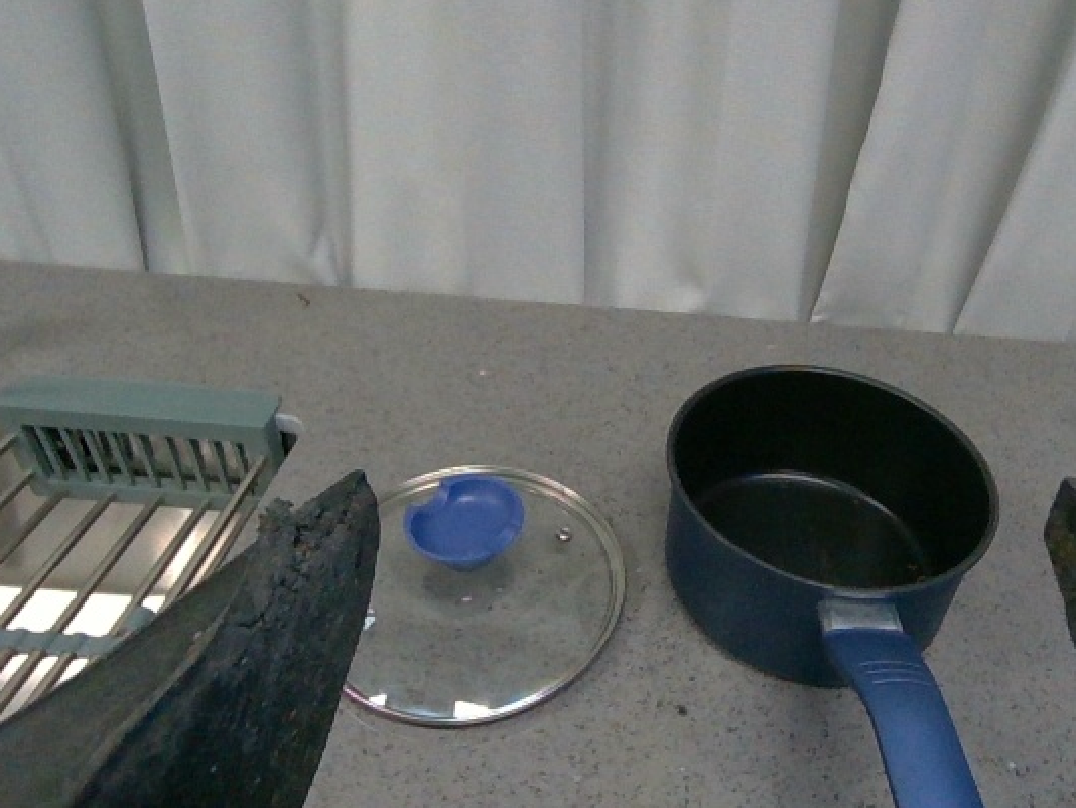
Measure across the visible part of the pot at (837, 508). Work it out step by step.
Physical size: about 13.6 cm
Edges: (677, 592), (953, 598)
Apparent size = sqrt((953 - 677)^2 + (598 - 592)^2) = 276 px
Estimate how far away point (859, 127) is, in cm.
61.4
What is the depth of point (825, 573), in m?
0.460
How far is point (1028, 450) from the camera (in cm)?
57.8
